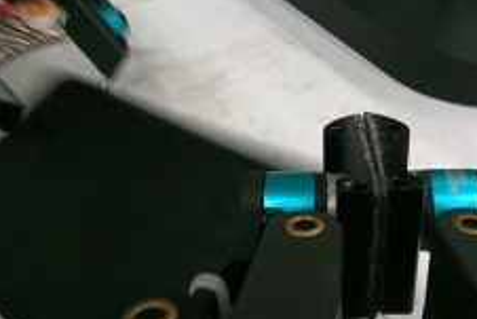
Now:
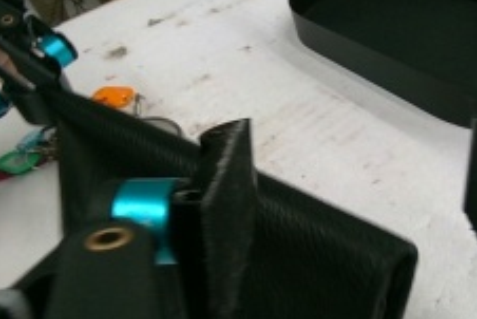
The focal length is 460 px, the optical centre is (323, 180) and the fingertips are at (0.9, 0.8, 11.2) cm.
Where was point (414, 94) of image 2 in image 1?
[372, 51]
